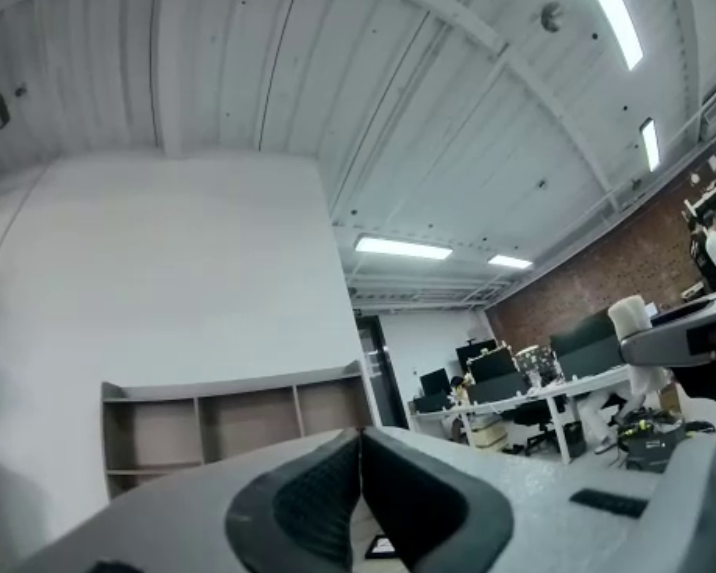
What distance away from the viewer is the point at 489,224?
123.23 inches

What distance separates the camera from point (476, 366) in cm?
272.8

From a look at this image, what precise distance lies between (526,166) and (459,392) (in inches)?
118.62

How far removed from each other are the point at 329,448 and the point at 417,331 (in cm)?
504.1

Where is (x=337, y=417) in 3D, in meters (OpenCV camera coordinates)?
(-0.079, 0.511, 0.835)

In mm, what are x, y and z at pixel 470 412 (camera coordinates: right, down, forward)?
(1554, 1705, 2785)

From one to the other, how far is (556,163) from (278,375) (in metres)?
3.559

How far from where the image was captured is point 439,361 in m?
4.670

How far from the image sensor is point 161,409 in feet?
1.965

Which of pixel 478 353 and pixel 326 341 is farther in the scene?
pixel 478 353

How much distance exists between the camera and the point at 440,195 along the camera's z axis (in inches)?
97.72

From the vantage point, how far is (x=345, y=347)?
1.019 meters

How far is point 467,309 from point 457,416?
10.077ft

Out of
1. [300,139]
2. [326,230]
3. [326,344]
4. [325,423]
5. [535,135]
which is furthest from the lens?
[535,135]

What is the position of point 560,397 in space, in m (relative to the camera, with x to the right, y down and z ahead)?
(2.437, 1.260, 2.123)

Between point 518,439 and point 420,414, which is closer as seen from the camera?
point 518,439

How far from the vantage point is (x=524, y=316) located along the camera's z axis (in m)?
5.012

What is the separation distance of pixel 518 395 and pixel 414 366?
244.0cm

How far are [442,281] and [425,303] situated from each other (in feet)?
2.738

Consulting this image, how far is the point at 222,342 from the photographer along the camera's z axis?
32.30 inches

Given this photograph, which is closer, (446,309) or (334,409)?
(334,409)

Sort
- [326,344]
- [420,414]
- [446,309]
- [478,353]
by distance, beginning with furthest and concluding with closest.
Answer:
[446,309]
[478,353]
[420,414]
[326,344]

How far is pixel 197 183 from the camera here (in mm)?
1188
